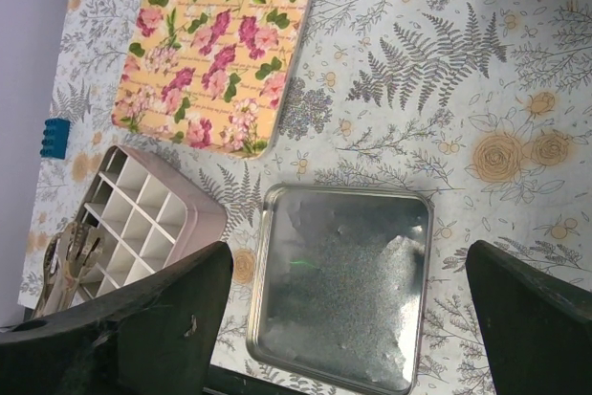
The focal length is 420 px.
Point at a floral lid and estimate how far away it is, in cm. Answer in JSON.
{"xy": [214, 56], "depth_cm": 51.8}
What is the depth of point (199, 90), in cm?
52.4
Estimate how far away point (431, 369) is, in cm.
35.4
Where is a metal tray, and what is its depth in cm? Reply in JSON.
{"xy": [343, 291], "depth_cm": 40.1}
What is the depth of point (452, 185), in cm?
36.6
